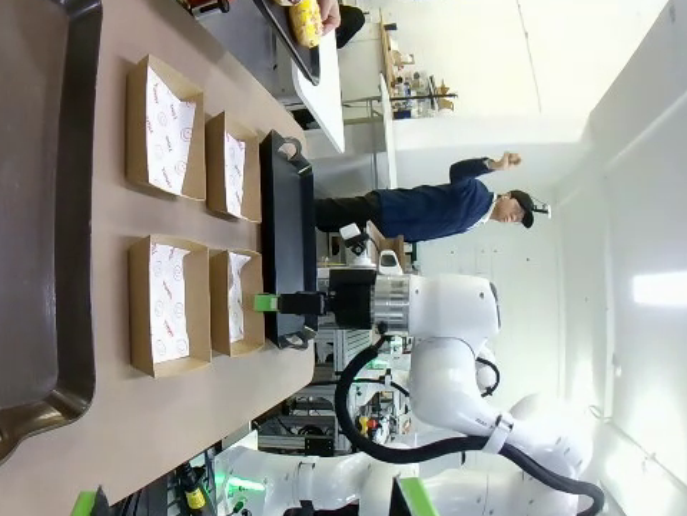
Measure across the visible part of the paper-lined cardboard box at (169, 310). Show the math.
Actual span ≈ 15.4 cm
Edges: (167, 236), (171, 374)
Span in the image = sqrt((171 - 167)^2 + (374 - 236)^2) = 138 px
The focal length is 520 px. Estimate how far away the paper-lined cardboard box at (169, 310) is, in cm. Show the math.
Depth = focal length * actual span / span in the image = 520 * 15.4 / 138 = 58.0 cm
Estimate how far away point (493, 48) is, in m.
3.79
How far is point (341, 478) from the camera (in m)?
1.00
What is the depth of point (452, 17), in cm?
387.8
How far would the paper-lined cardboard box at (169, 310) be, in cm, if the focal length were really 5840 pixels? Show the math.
Depth = focal length * actual span / span in the image = 5840 * 15.4 / 138 = 651.7 cm
